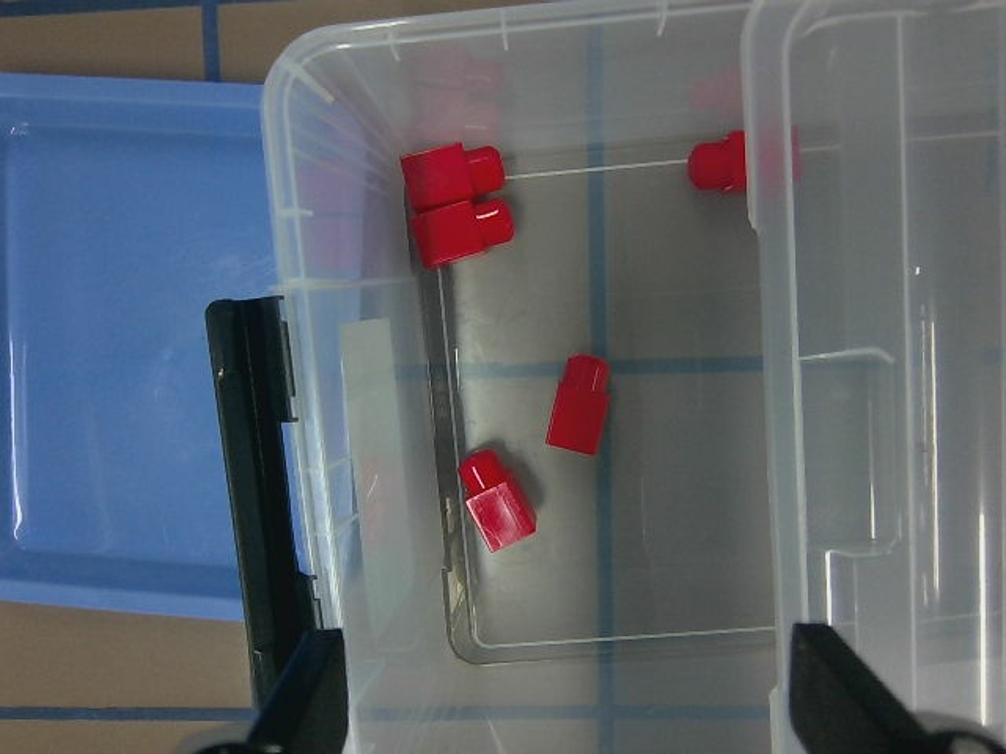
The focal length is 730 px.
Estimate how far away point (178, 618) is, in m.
0.495
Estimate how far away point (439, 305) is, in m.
0.463
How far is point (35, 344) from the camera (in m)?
0.480
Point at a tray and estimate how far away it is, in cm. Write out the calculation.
Position in the image: (128, 346)
Endpoints: (137, 80), (137, 611)
Span in the image = 611 − 80 = 531 px
Actual span ≈ 33.5 cm
Depth = focal length × actual span / span in the image = 730 × 33.5 / 531 = 46.1 cm
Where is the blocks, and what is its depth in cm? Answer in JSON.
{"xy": [577, 404], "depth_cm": 42.9}
